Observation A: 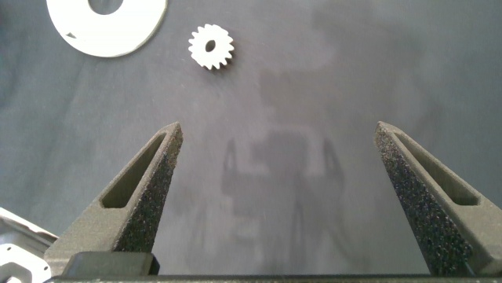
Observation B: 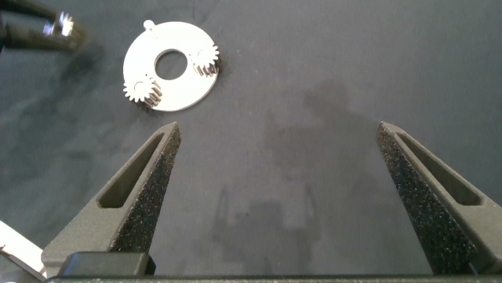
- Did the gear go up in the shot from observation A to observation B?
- No.
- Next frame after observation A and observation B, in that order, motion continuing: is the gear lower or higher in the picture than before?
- Lower.
